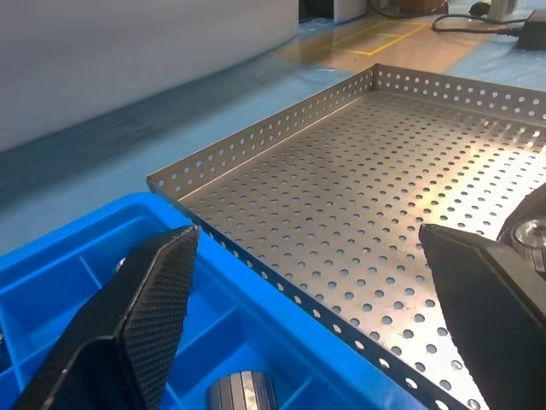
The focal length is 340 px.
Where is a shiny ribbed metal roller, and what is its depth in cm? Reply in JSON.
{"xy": [245, 390], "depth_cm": 16.4}
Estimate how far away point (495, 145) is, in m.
0.38
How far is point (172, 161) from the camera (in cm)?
42.2
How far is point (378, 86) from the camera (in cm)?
53.9
